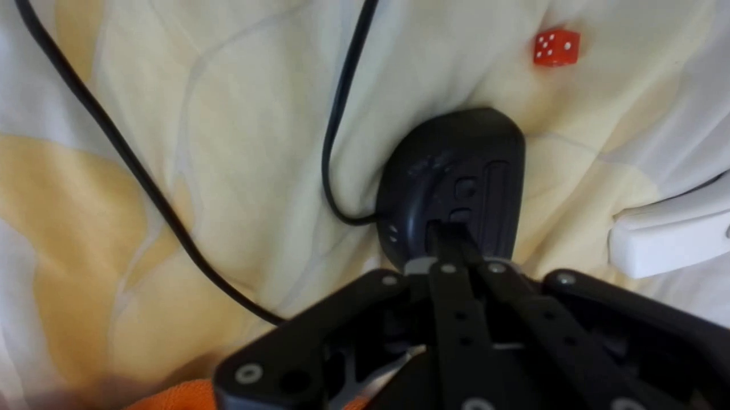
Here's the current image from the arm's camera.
In the comparison between the spot at (159,23) and the spot at (478,108), the closer to the camera is the spot at (159,23).
In the comparison between the spot at (595,161) and the black alarm clock located at (408,176), the closer to the camera is the black alarm clock located at (408,176).
The spot at (426,58) appears at a camera distance of 192 mm.
